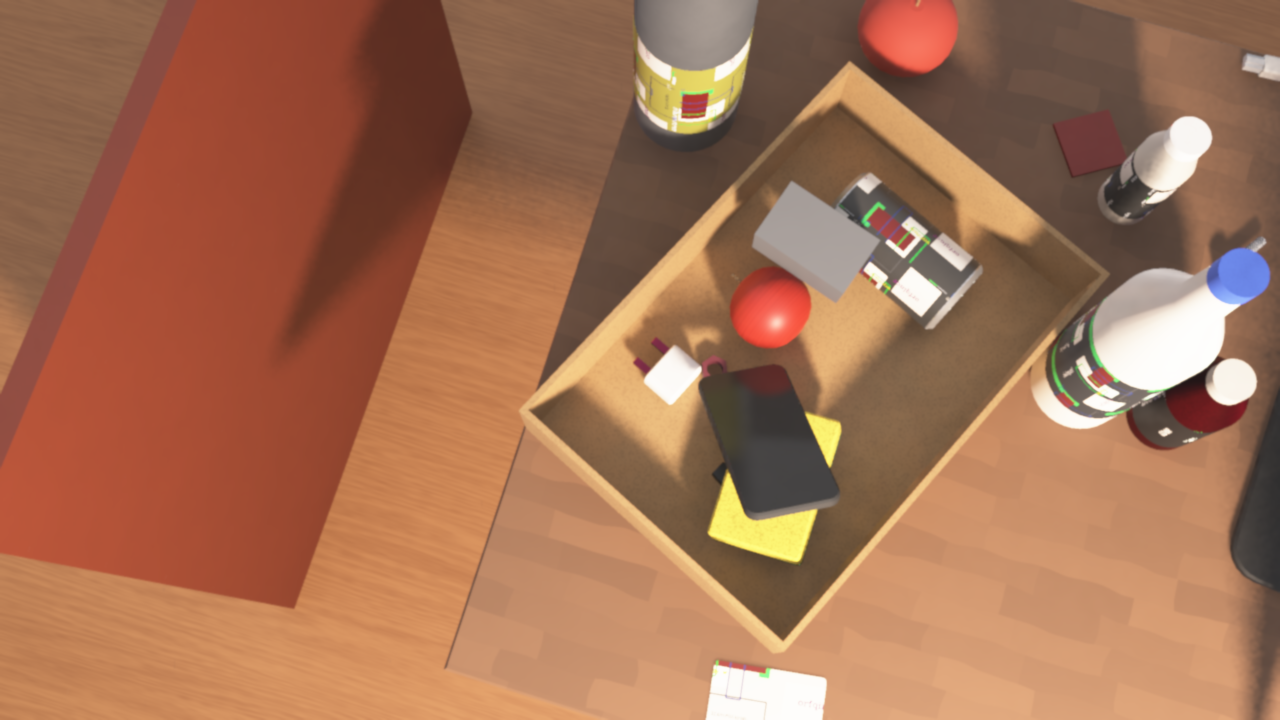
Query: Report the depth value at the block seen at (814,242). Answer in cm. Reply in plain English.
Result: The camera sees the block seen at (814,242) at a depth of 98.5 centimetres.
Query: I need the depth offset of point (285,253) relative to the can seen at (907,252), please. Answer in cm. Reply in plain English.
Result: The depth of point (285,253) exceeds that of the can seen at (907,252) by 26.0 centimetres.
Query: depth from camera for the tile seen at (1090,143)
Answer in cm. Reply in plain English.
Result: The distance between the lens and the tile seen at (1090,143) is 112.0 centimetres.
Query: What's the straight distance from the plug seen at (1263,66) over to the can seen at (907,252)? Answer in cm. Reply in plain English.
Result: From the plug seen at (1263,66) to the can seen at (907,252) it is 37.4 centimetres.
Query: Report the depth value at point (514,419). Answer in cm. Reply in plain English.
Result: The distance from the camera to point (514,419) comes out to 176.7 centimetres.
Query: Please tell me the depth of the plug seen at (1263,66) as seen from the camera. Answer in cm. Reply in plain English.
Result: The camera is separated from the plug seen at (1263,66) by 113.0 centimetres.
